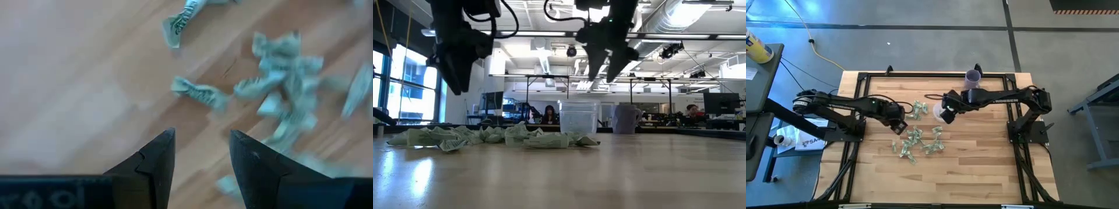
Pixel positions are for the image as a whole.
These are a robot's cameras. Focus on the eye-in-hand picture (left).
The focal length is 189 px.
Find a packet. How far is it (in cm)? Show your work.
Pixel: (200, 94)
Endpoints: (173, 81), (227, 104)
Span in the image = sqrt((227 - 173)^2 + (104 - 81)^2) = 59 px
Real span: about 6.1 cm
Distance from the camera = focal length * real span / span in the image = 189 * 6.1 / 59 = 19.5 cm
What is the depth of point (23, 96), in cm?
18.1
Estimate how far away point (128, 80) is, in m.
0.188
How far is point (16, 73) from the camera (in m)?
0.178
